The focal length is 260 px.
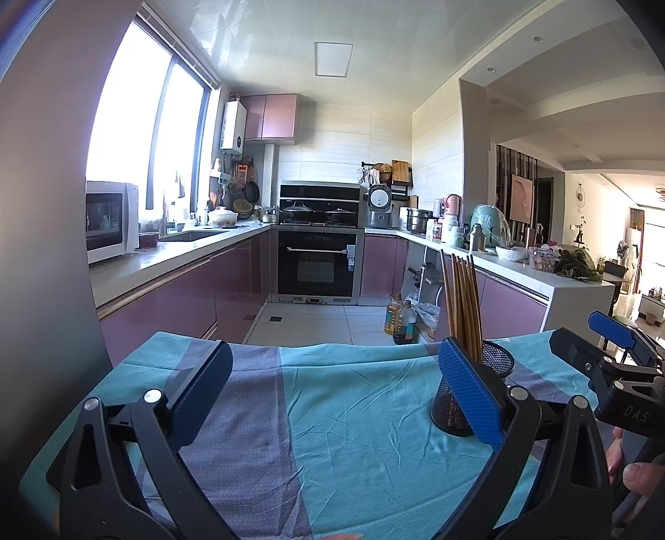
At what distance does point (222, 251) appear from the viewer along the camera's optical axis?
3.876ft

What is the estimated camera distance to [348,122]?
8.631 feet

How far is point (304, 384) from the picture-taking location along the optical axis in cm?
31.9

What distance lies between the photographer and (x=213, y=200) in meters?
2.028

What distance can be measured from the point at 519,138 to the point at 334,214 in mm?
2931

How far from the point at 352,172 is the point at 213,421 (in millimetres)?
2866

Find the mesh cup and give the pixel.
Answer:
[497,366]

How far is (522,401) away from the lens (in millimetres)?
56

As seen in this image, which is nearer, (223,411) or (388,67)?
(223,411)

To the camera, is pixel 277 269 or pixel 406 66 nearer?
pixel 406 66

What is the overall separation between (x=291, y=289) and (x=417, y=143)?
6.950ft

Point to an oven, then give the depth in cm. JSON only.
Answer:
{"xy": [318, 266], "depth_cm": 245.8}

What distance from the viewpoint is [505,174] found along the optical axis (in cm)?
288.3

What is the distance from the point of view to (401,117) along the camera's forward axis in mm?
2645

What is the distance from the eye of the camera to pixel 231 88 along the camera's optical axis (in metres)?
2.009

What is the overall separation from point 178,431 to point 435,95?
276.1 centimetres

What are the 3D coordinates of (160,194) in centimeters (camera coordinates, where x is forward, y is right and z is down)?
(133.3, -113.4, -48.5)

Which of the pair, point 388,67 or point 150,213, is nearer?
point 150,213

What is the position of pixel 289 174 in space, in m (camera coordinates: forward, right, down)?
(2.734, -0.515, -1.064)
